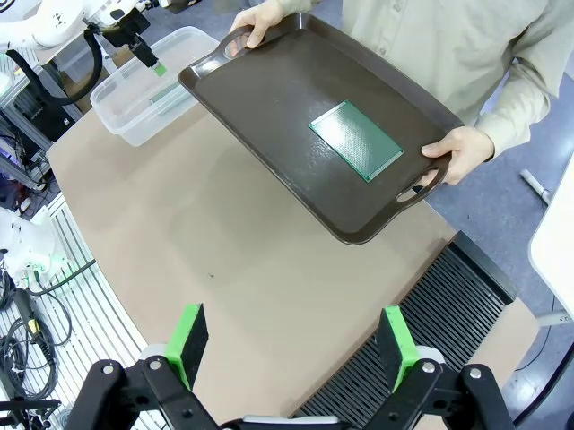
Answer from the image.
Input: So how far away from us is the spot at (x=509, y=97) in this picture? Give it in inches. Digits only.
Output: 15.9
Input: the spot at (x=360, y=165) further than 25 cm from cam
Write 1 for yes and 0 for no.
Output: 1
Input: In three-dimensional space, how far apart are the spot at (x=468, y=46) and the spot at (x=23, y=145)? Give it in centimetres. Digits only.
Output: 236.1
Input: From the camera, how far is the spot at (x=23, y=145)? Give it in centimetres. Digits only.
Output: 157.3
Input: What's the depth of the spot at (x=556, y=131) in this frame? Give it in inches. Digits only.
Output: 65.8
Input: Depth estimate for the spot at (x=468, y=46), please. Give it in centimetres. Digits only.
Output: 39.2
